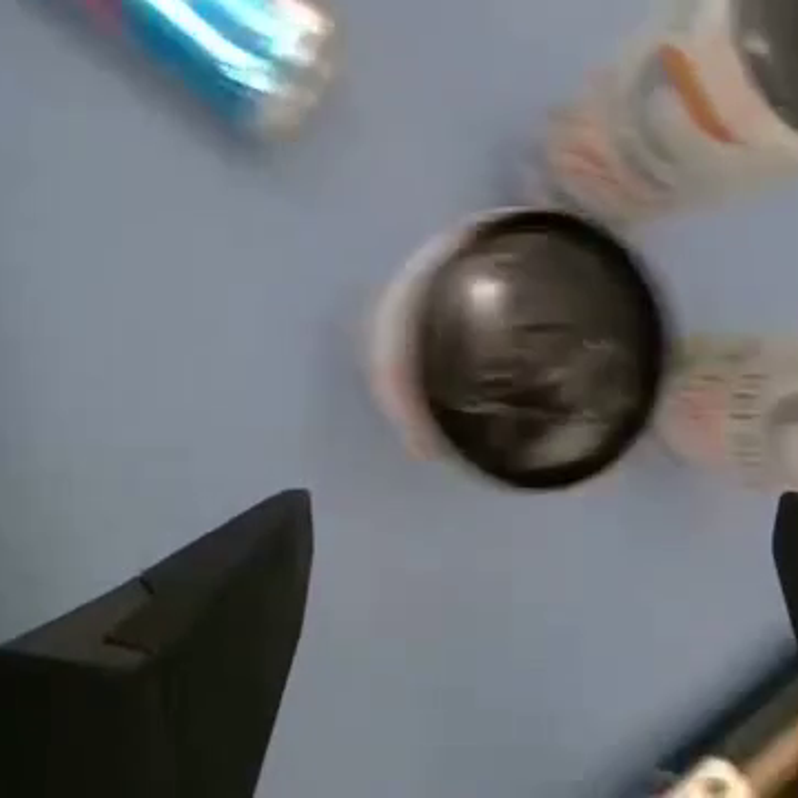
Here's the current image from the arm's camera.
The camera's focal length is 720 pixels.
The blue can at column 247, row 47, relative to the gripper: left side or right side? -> left
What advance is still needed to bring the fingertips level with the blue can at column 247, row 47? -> 14.5 cm
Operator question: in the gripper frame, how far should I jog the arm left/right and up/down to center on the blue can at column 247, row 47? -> left 8.4 cm; up 8.0 cm
